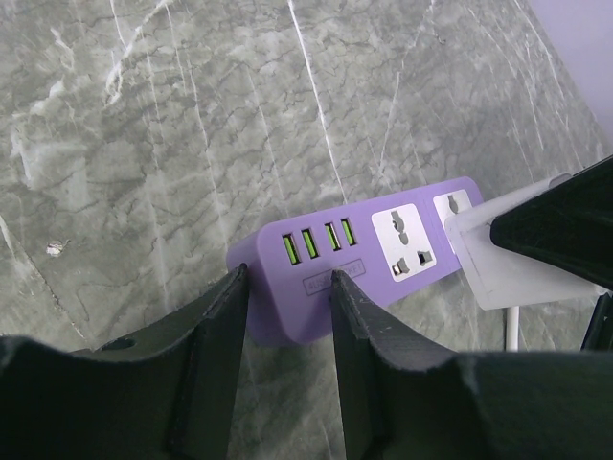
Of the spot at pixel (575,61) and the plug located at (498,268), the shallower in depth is the plug located at (498,268).
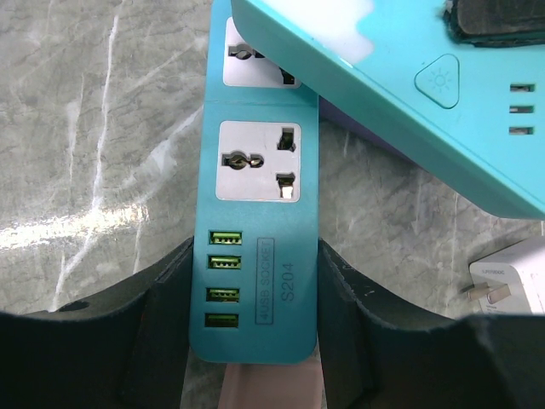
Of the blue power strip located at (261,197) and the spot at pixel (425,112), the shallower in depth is the spot at pixel (425,112).
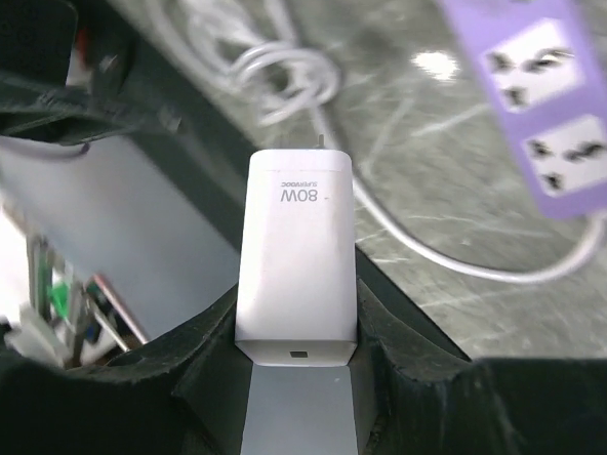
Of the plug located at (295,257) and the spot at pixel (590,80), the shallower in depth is the plug located at (295,257).
